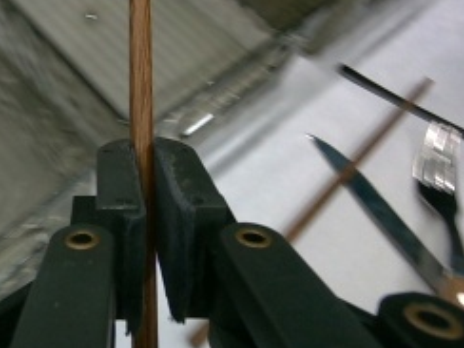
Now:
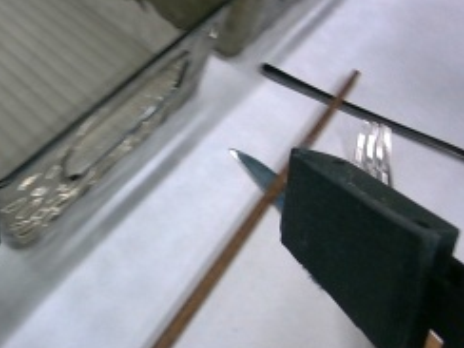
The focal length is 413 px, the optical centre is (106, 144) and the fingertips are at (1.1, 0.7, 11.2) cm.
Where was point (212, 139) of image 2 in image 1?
[292, 125]
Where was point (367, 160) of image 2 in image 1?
[434, 159]
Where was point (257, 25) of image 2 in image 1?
[339, 29]
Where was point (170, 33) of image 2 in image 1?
[263, 28]
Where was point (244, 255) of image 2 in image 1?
[319, 225]
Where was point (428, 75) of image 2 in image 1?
out of view
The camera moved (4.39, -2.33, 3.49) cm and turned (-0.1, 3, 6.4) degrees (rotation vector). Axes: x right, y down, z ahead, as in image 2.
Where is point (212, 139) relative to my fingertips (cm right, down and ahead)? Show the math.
Same point in image 1: (292, 125)
Lens distortion: small
Corrected for the turn = (292, 125) rotated by (0.1, -3, -6.4) degrees = (263, 106)
Shift in x = 263 − 212 = 51 px
Pixels from centre = 263 − 106 = 157 px
Depth = (focal length × move right − pixels from centre × move ahead) ÷ shift = (413 × 4.39 − 157 × 3.49) ÷ 51 = (1813.07 − 547.93) ÷ 51 = 1265.14 ÷ 51 = 24.8 cm
Right of the camera = (x − centre x) × depth ÷ focal length = (212 − 106) × 24.8 ÷ 413 = 6.4 cm
Down from the camera = (y − centre y) × depth ÷ focal length = (139 − 144) × 24.8 ÷ 413 = -0.3 cm
Offset = (right, down, depth) − fingertips = (6.4, -0.3, 24.8) − (1.1, 0.7, 11.2) = (5.3, -1.0, 13.6) cm
Between the fingers? no
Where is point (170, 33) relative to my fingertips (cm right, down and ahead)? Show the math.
Same point in image 1: (263, 28)
Lens distortion: small
Corrected for the turn = (263, 28) rotated by (0.1, -3, -6.4) degrees = (225, 14)
Shift in x = 225 − 170 = 55 px
Pixels from centre = 225 − 106 = 119 px
Depth = (focal length × move right − pixels from centre × move ahead) ÷ shift = (413 × 4.39 − 119 × 3.49) ÷ 55 = (1813.07 − 415.31) ÷ 55 = 1397.76 ÷ 55 = 25.4 cm
Right of the camera = (x − centre x) × depth ÷ focal length = (170 − 106) × 25.4 ÷ 413 = 3.9 cm
Down from the camera = (y − centre y) × depth ÷ focal length = (33 − 144) × 25.4 ÷ 413 = -6.8 cm
Offset = (right, down, depth) − fingertips = (3.9, -6.8, 25.4) − (1.1, 0.7, 11.2) = (2.8, -7.5, 14.2) cm
Between the fingers? no
